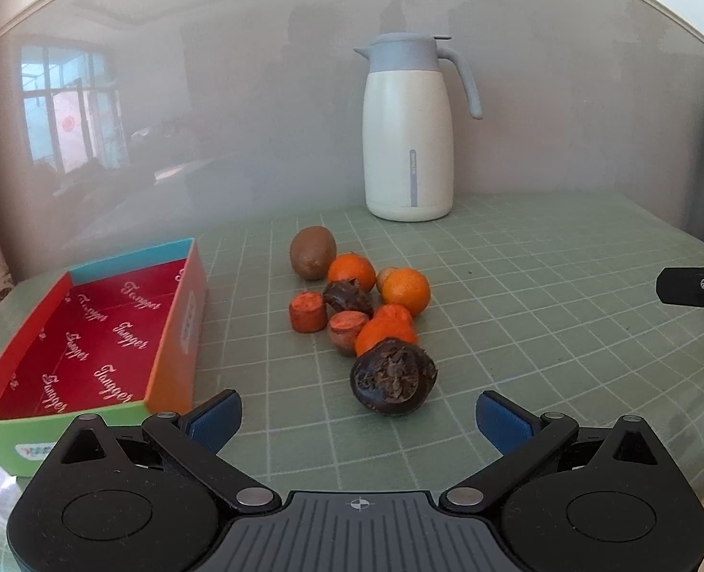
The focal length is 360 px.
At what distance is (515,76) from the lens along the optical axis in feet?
1.639

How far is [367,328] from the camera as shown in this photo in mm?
221

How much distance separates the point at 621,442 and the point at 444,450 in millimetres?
116

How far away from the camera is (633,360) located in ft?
0.667

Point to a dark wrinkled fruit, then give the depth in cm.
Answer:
[393,376], 18.2 cm

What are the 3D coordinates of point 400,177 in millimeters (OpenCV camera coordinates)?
(61, -138, 439)

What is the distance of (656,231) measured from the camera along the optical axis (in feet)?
1.368

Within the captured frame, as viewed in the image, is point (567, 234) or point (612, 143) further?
point (612, 143)

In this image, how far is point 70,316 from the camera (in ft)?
0.949

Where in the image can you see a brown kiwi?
[313, 253]

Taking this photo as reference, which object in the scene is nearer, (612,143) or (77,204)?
(77,204)

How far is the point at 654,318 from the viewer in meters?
0.241

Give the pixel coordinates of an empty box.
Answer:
(90,331)

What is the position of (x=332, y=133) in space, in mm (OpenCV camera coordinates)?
(-31, -234, 516)

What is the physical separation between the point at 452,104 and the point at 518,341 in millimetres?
434

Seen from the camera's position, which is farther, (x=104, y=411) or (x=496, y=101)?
(x=496, y=101)

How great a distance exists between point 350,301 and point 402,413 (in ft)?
0.316

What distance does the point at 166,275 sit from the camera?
33.6 centimetres

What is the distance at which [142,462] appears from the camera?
0.257ft

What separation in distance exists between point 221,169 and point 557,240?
1.607 ft
